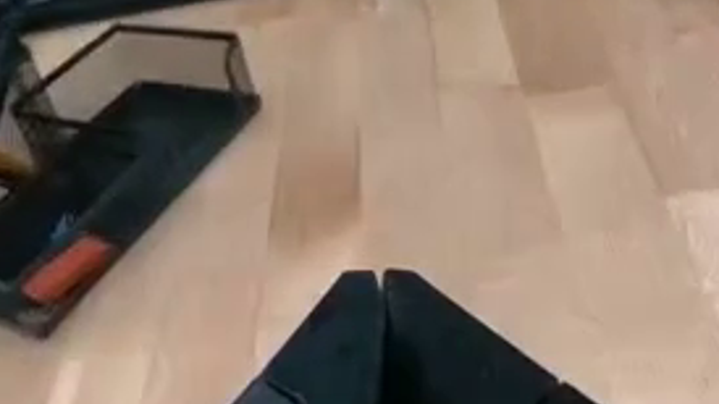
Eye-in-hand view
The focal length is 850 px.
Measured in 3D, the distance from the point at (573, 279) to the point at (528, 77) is 16 centimetres.
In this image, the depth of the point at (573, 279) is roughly 38 centimetres.
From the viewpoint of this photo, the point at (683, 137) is 44 centimetres away.
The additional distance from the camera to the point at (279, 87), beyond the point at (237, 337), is 16 centimetres.
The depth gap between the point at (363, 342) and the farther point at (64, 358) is 30 centimetres.
